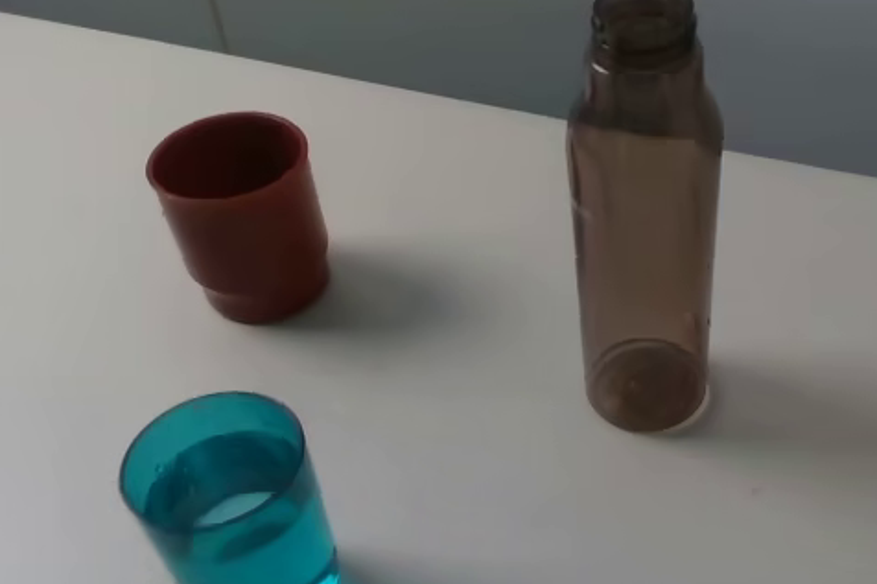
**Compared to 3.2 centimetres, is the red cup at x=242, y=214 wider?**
yes

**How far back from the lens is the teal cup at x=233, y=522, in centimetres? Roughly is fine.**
41 centimetres

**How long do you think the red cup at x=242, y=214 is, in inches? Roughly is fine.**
5 inches

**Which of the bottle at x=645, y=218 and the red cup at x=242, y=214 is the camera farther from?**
the red cup

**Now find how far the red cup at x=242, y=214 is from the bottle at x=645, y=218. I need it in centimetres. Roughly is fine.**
23 centimetres

